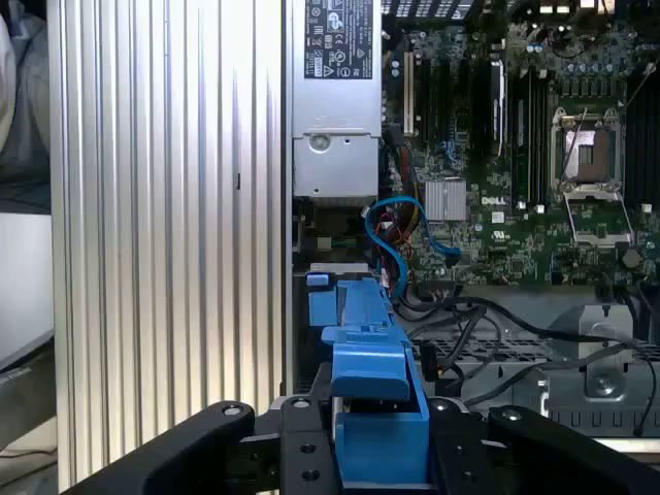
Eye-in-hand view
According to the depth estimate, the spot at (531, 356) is 39.3 cm from the camera.
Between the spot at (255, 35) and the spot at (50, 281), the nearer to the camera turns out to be the spot at (255, 35).
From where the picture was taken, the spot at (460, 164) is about 44.3 cm away.
